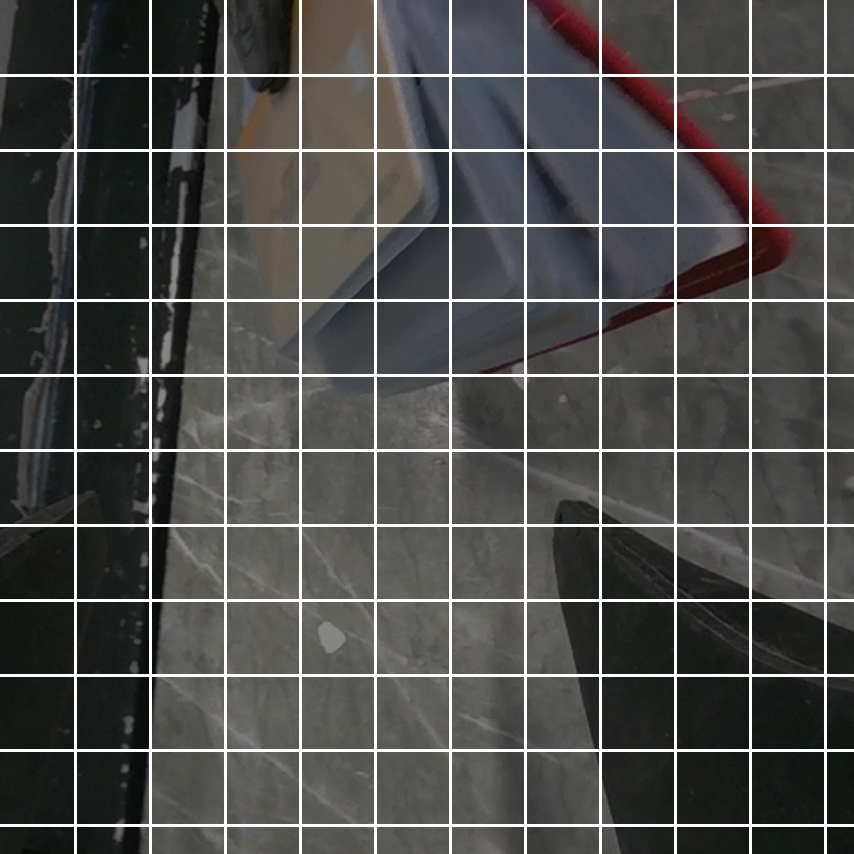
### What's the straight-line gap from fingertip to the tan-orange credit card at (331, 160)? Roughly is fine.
Approx. 7 centimeters

